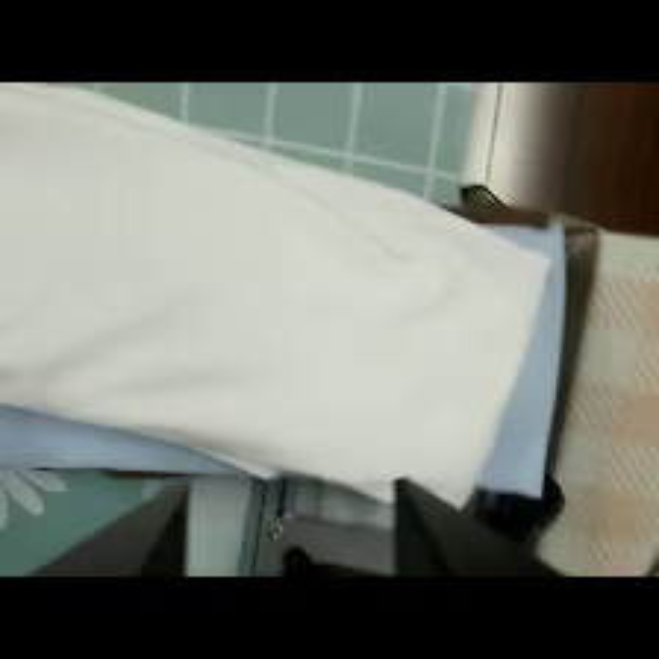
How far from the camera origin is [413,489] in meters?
0.186

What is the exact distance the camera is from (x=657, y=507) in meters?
0.465

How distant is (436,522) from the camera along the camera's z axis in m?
0.162

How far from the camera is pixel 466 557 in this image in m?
0.143

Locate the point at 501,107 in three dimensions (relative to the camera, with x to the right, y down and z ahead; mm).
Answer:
(147, -177, 462)

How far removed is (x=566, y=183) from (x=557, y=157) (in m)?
0.019

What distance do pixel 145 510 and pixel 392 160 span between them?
0.356m

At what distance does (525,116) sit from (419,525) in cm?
38.5

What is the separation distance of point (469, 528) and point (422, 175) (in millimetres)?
349

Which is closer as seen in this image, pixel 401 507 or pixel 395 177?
pixel 401 507

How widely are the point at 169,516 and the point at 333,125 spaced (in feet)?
1.158

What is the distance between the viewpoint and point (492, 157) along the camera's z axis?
1.529ft

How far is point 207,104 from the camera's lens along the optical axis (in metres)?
0.447

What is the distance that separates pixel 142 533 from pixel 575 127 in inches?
17.26

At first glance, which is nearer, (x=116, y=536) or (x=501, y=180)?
(x=116, y=536)

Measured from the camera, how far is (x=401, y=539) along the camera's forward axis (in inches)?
7.33

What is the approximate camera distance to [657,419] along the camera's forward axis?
456 millimetres

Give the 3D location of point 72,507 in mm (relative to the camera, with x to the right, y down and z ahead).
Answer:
(-150, 99, 472)

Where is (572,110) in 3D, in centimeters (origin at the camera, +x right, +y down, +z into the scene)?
(19.6, -17.5, 46.4)

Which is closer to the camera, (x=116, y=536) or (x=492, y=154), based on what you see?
(x=116, y=536)

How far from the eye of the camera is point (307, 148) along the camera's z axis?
452 millimetres
